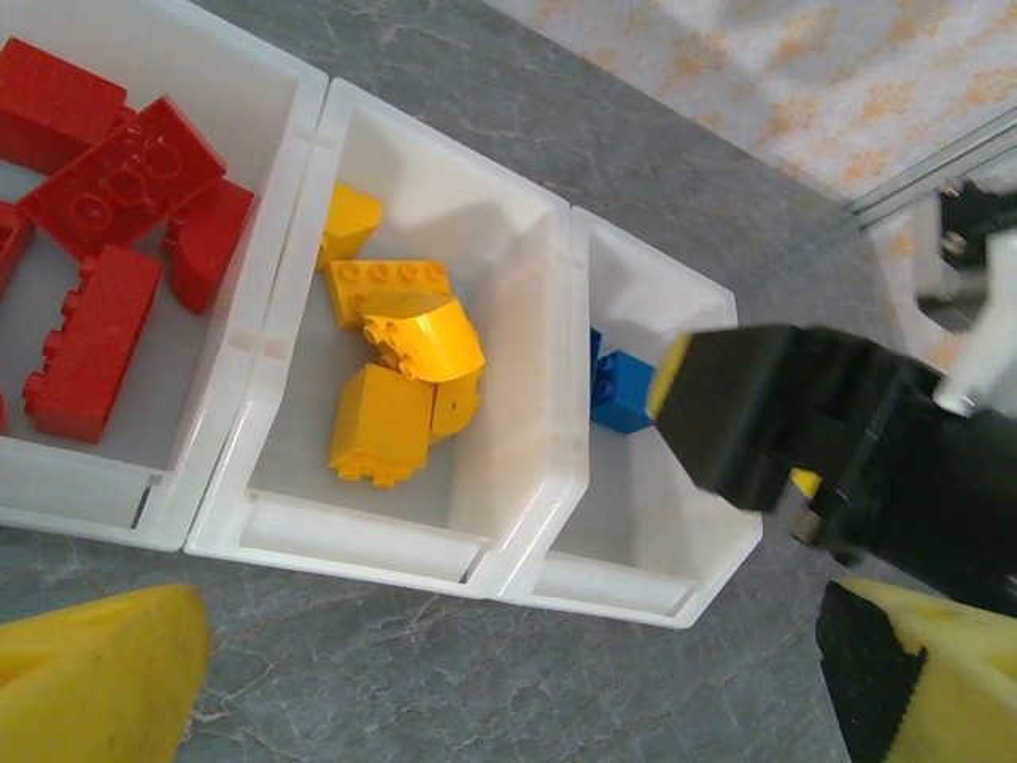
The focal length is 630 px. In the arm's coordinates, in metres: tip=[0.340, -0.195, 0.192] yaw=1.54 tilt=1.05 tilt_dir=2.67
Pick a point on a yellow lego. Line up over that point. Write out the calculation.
Yellow lego: at (383, 420)
Spot straight below the gripper: (225, 655)
Offset right in the picture ≈ 0.038 m
Offset up in the picture ≈ 0.088 m
Picture right, in the arm's axes = (cos(yaw), sin(yaw)) = (cos(1.54), sin(1.54)) = (0.031, 1.000)
Picture up, in the arm's axes = (-sin(yaw), cos(yaw)) = (-1.000, 0.031)
Move = offset right × picture right + offset up × picture up = 0.038 × (0.031, 1.000) + 0.088 × (-1.000, 0.031) = (-0.087, 0.041) m
New position = tip + move = (0.340, -0.195) + (-0.087, 0.041) = (0.253, -0.154) m
Length of the move = √((-0.087)² + 0.041²) = 0.096 m
Lined up before the move (within 0.02 m)? 0.096 ≥ 0.02, so no
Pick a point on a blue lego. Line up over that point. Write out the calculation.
Blue lego: at (623, 377)
Spot straight below the gripper: (225, 655)
Offset right in the picture ≈ 0.177 m
Offset up in the picture ≈ 0.144 m
Picture right, in the arm's axes = (cos(yaw), sin(yaw)) = (cos(1.54), sin(1.54)) = (0.031, 1.000)
Picture up, in the arm's axes = (-sin(yaw), cos(yaw)) = (-1.000, 0.031)
Move = offset right × picture right + offset up × picture up = 0.177 × (0.031, 1.000) + 0.144 × (-1.000, 0.031) = (-0.139, 0.181) m
New position = tip + move = (0.340, -0.195) + (-0.139, 0.181) = (0.201, -0.014) m
Length of the move = √((-0.139)² + 0.181²) = 0.228 m
Lined up before the move (within 0.02 m)? 0.228 ≥ 0.02, so no
